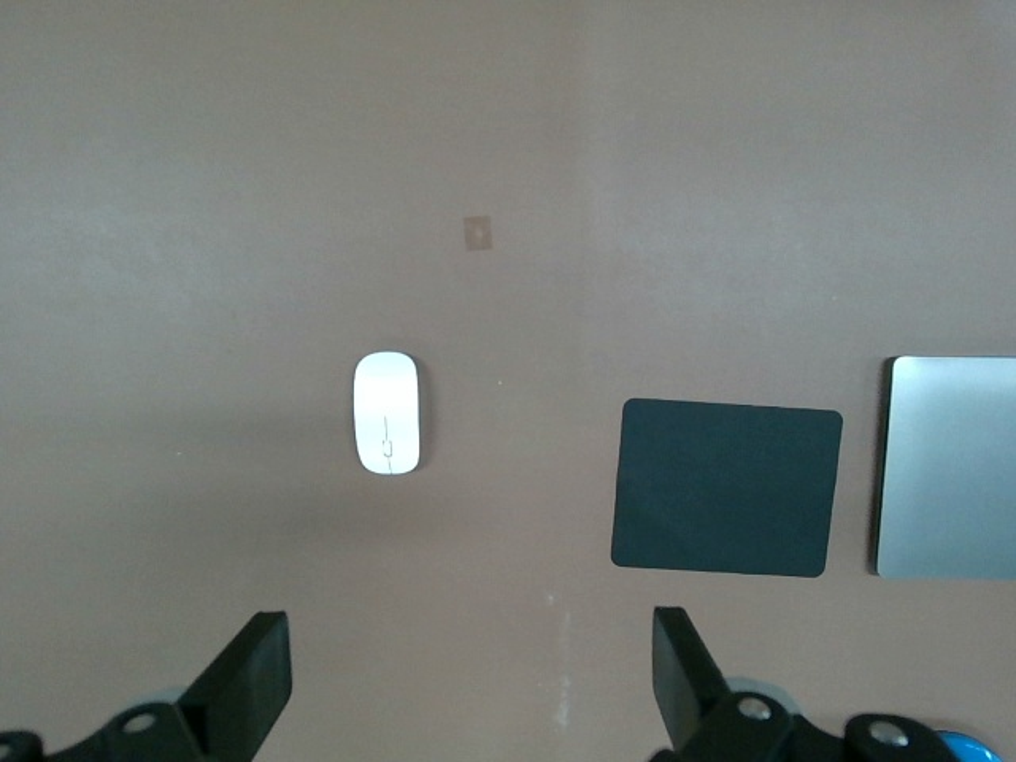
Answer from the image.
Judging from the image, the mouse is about 11.3cm long.
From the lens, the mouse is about 55.4cm away.
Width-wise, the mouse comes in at 5.8cm.
